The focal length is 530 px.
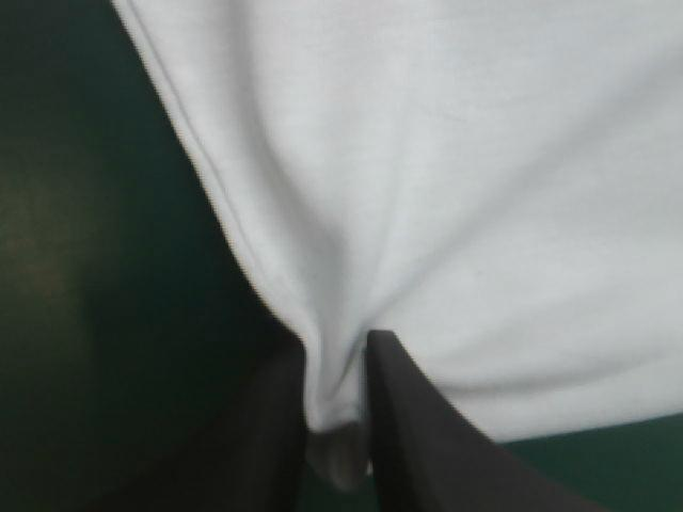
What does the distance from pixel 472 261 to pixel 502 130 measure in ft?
0.114

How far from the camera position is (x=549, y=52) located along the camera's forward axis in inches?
5.33

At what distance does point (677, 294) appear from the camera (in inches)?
5.89

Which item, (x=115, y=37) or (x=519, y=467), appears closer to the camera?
(x=519, y=467)

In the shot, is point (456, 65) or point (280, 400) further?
point (456, 65)

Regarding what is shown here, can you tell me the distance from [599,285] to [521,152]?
0.045m

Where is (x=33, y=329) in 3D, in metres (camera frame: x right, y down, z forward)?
(-0.068, 0.022, 0.119)

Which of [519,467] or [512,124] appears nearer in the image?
[519,467]

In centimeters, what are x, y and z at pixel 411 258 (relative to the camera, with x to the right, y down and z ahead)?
(1.9, 0.7, 13.3)

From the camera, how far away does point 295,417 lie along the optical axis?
0.089 meters

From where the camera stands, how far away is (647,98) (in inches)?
5.55

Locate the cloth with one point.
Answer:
(426, 192)

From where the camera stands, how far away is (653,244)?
0.487 ft

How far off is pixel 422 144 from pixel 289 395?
0.238 ft

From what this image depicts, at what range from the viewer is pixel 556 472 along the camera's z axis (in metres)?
0.148

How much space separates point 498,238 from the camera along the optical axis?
0.140 metres

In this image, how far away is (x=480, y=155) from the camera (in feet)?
0.442

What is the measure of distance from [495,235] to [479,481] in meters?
0.085
